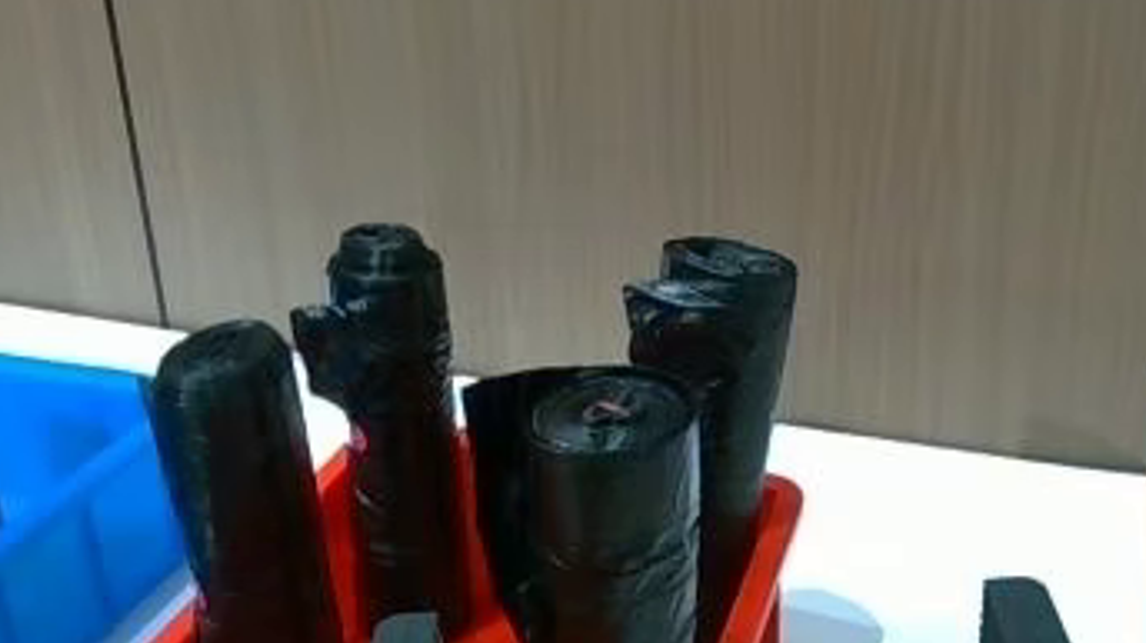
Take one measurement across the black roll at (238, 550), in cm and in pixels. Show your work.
Actual size ≈ 3.8 cm
Opposite edges: (187, 558), (322, 538)
Apparent size = √((322 - 187)² + (558 - 538)²) = 136 px
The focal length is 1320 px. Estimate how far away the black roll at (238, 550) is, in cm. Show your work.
Depth = focal length · actual size / apparent size = 1320 · 3.8 / 136 = 36.9 cm
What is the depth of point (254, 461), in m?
0.37
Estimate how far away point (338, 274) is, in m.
0.46
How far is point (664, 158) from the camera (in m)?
0.63
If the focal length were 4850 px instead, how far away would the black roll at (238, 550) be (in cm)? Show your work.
Depth = focal length · actual size / apparent size = 4850 · 3.8 / 136 = 135.5 cm
